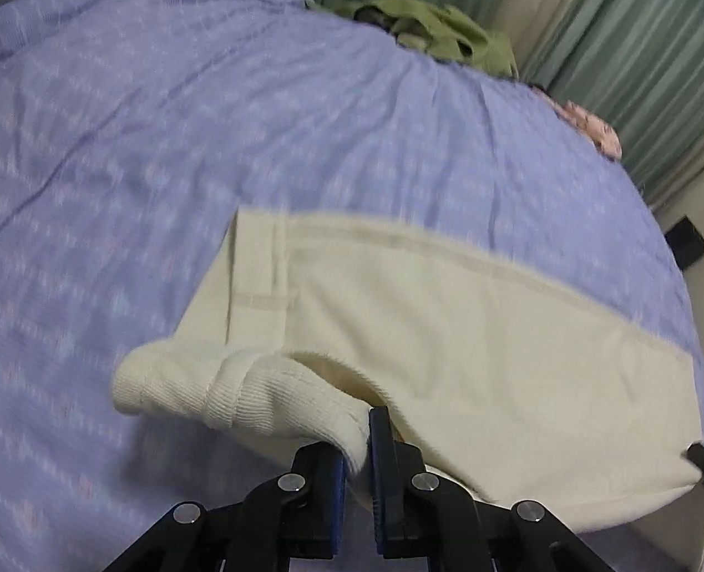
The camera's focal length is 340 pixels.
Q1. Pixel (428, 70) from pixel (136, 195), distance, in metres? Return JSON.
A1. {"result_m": 0.728}

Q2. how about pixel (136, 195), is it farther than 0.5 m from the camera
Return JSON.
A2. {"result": false}

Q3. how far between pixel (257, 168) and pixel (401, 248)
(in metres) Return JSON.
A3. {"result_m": 0.184}

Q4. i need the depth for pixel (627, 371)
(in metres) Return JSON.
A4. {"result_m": 0.354}

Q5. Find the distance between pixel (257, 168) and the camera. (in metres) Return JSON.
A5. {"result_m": 0.362}

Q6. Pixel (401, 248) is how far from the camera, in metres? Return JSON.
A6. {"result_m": 0.345}

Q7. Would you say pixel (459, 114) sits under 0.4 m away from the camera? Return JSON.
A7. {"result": false}

